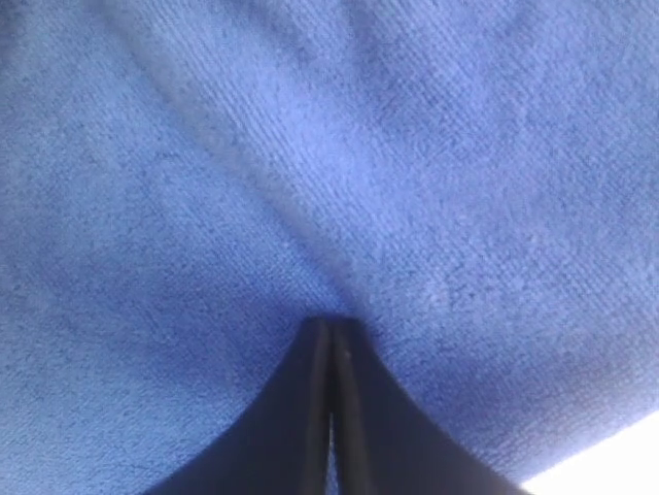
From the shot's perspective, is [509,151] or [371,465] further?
[509,151]

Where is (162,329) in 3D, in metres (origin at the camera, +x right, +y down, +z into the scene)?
(-0.038, 0.024, 0.117)

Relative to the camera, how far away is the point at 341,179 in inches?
4.07

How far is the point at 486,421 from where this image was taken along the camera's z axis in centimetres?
11.3

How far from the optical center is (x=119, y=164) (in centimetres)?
11.2

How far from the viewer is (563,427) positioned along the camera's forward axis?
0.111m

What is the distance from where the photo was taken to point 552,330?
10.8 centimetres

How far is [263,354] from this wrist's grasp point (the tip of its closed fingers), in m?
0.017

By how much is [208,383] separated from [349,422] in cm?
5.1

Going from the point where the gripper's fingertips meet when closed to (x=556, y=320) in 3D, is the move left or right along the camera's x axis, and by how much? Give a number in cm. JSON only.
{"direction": "right", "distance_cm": 4.6}

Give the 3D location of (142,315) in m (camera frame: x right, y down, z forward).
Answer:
(-0.043, 0.020, 0.117)

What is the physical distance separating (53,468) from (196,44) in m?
0.106

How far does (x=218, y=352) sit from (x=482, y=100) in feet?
0.259

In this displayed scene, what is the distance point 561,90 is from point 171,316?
3.75 inches

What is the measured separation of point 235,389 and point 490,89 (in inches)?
3.38

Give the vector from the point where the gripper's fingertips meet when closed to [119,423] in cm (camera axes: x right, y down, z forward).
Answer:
(-5.1, 1.3, 0.2)

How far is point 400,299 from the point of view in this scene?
11.0 centimetres

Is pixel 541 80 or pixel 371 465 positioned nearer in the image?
pixel 371 465

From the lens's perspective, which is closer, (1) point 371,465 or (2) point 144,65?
(1) point 371,465

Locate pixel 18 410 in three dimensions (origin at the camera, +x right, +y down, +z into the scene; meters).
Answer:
(-0.074, 0.044, 0.123)

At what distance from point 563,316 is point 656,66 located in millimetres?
52

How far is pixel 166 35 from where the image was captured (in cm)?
10.0

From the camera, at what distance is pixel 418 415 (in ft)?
0.253

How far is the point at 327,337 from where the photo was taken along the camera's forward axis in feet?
0.346
